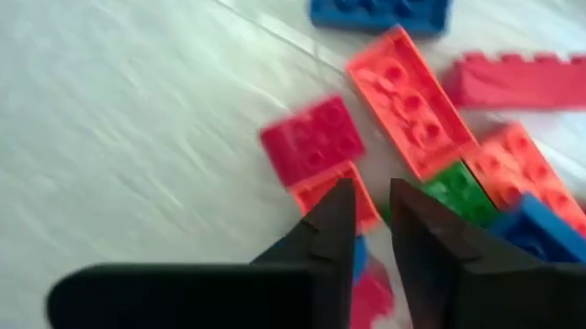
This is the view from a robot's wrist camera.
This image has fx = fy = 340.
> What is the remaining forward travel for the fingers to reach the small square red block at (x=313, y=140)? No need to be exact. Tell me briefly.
Around 0.05 m to go.
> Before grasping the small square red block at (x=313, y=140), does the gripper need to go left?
Yep.
